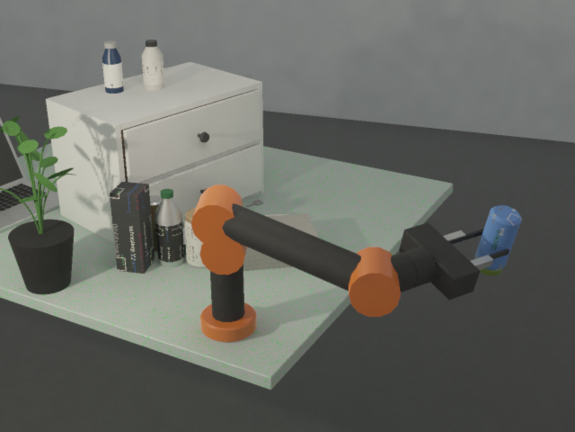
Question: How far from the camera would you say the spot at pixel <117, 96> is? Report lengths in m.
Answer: 2.16m

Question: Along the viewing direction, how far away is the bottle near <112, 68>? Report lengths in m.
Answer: 2.16m

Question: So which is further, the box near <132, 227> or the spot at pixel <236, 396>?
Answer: The spot at pixel <236, 396>

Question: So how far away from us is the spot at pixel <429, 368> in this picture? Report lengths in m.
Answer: 3.05m

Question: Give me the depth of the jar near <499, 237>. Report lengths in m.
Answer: 1.61m

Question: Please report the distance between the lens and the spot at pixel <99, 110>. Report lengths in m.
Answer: 2.06m

